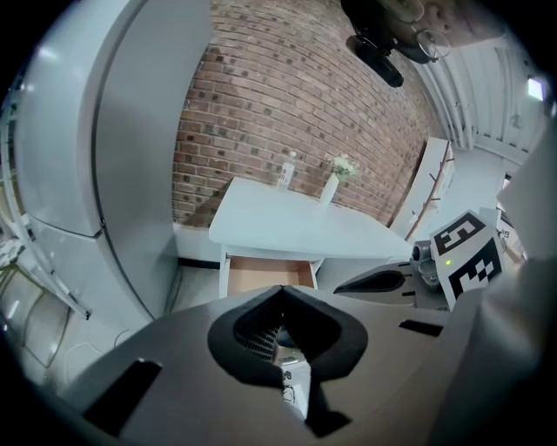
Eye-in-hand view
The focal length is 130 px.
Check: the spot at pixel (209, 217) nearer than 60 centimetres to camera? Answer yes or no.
no
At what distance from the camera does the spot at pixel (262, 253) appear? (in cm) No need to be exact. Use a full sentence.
In this image, the depth of the spot at pixel (262, 253) is roughly 34 centimetres.
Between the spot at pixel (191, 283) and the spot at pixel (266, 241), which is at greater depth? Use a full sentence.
Of the spot at pixel (191, 283) and the spot at pixel (266, 241), the camera is farther from the spot at pixel (191, 283).
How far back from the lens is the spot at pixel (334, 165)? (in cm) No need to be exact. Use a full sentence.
The z-distance from the camera to the spot at pixel (334, 165) is 70 centimetres.
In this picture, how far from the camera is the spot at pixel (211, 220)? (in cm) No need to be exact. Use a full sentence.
From the viewpoint of this photo, the spot at pixel (211, 220) is 81 centimetres away.
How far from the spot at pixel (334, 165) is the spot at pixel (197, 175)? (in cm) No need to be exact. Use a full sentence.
The spot at pixel (197, 175) and the spot at pixel (334, 165) are 79 centimetres apart.
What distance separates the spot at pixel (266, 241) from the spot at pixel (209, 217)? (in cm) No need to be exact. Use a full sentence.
The actual distance between the spot at pixel (266, 241) and the spot at pixel (209, 217) is close to 69 centimetres.
